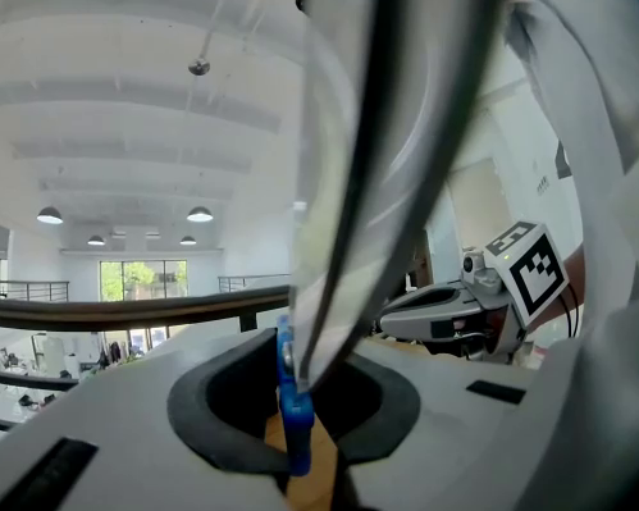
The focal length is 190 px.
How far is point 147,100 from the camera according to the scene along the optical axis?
1950 millimetres

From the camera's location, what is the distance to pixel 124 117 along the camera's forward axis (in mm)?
1945

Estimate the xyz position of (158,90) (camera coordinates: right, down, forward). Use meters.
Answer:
(-2.667, -2.807, 1.892)

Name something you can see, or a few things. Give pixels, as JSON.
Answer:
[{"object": "blades", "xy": [389, 103]}, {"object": "blue handle", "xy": [293, 411]}]

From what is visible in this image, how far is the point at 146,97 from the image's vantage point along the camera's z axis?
1892mm

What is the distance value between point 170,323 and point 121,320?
161 mm

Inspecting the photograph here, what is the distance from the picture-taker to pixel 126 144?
2.439 meters

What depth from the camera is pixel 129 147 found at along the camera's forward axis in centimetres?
256.6

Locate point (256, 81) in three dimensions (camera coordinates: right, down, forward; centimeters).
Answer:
(-103.6, -314.6, 256.7)

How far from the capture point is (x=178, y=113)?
99.05 inches

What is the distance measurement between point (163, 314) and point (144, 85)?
156.74 inches

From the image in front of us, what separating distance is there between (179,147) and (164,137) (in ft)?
1.469

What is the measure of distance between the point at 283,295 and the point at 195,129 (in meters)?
4.330

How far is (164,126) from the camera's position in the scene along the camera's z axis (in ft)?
8.530

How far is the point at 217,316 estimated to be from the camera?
618 mm
